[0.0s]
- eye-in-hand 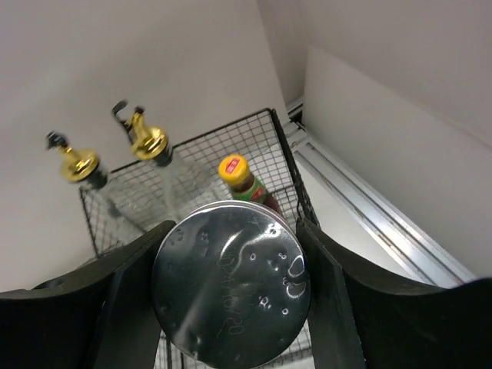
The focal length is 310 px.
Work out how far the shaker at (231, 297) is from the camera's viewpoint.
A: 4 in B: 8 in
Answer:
A: 4 in
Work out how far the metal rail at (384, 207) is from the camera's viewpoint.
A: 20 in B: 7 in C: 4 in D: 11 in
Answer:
A: 20 in
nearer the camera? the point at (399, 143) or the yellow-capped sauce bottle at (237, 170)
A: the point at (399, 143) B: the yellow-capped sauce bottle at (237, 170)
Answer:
B: the yellow-capped sauce bottle at (237, 170)
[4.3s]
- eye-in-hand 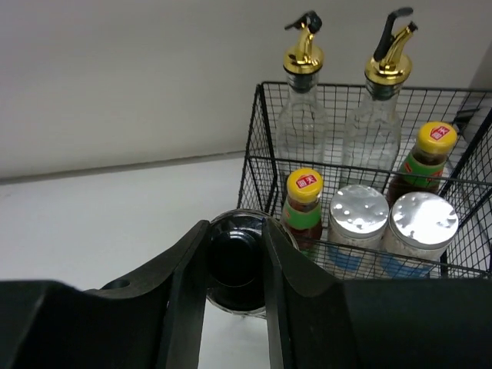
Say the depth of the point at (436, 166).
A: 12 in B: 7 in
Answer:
A: 12 in
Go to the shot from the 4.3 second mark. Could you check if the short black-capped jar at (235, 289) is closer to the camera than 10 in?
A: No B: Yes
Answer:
B: Yes
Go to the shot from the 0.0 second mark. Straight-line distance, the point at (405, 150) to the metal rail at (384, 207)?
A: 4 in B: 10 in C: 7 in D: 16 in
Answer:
A: 4 in
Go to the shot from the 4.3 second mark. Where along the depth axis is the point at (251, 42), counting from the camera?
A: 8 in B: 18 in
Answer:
B: 18 in
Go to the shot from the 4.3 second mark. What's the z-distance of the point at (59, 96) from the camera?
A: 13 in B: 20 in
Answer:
B: 20 in
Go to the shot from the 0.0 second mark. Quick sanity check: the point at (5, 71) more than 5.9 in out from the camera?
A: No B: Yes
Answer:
B: Yes
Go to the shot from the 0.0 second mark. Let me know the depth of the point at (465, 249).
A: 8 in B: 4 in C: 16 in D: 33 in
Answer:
C: 16 in
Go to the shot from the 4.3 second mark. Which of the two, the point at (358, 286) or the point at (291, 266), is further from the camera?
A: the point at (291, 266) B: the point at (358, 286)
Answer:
A: the point at (291, 266)
